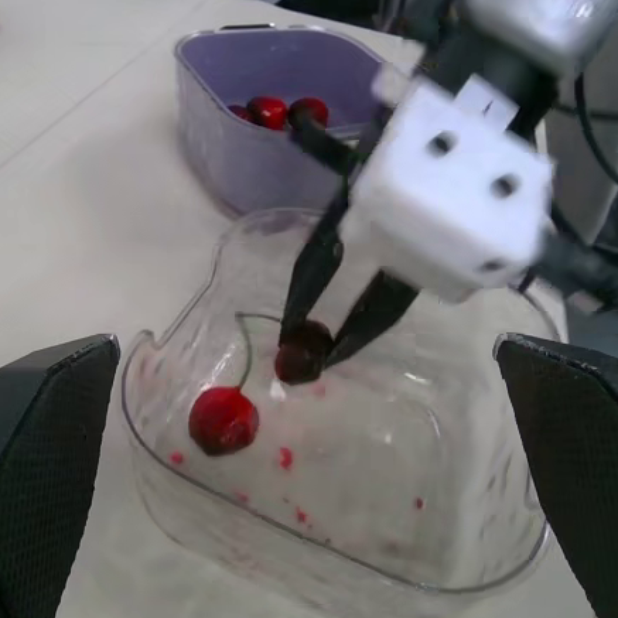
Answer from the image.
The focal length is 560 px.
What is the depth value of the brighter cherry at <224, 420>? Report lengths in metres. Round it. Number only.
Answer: 0.25
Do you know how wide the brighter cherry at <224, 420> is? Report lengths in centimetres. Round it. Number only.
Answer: 3
